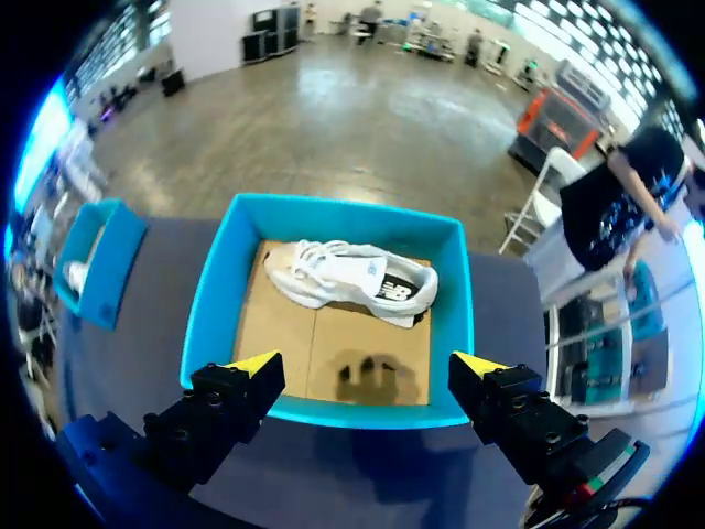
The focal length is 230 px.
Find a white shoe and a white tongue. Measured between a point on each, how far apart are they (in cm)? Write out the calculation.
White shoe: at (316, 274), depth ≈ 32.8 cm
White tongue: at (364, 272), depth ≈ 32.9 cm
Gap in the image plane ≈ 6.8 cm
Depth gap = 32.9 − 32.8 = 0.1 cm
Total distance = √(gap in the image plane² + depth gap²) = √(6.8² + 0.1²) = 6.8 cm
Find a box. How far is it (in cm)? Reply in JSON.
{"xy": [256, 219], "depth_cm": 37.9}
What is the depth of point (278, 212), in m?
0.357
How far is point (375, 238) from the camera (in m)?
0.411
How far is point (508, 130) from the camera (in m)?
2.504
